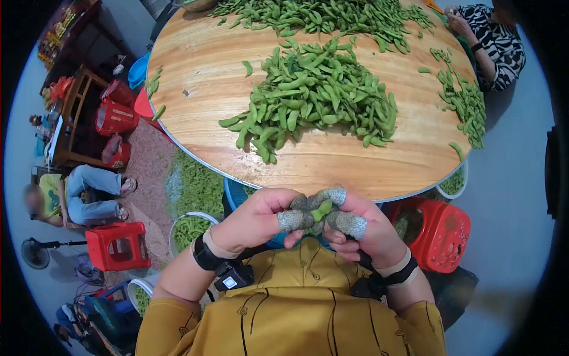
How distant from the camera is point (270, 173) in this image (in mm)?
297

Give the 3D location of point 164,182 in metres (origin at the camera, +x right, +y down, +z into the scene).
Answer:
(-0.878, 0.071, 1.155)

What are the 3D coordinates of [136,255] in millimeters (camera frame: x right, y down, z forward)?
(-1108, 630, 949)

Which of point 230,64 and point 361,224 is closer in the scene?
point 361,224

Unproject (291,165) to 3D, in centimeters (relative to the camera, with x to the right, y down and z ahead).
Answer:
(1.5, -1.3, 29.5)

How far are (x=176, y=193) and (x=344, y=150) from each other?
1196mm

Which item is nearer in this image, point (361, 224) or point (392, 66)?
point (361, 224)

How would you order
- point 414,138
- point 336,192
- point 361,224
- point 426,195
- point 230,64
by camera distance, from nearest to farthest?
point 361,224 < point 336,192 < point 414,138 < point 230,64 < point 426,195

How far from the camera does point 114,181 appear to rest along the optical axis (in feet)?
3.450

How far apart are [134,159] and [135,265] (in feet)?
2.957

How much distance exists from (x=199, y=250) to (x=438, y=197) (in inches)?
58.86

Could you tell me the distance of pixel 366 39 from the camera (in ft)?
1.051

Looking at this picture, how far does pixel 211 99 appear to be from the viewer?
12.91 inches

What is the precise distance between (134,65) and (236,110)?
1773 mm

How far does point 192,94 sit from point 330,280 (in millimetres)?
452

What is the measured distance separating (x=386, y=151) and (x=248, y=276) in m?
0.299

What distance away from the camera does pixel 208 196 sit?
1.060 meters

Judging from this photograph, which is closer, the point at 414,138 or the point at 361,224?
the point at 361,224

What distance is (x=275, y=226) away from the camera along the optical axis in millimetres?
200

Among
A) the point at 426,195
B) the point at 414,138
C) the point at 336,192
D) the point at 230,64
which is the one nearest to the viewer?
the point at 336,192

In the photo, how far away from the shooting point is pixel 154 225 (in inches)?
44.13

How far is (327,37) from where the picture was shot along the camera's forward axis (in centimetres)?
33.0

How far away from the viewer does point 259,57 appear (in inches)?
13.03
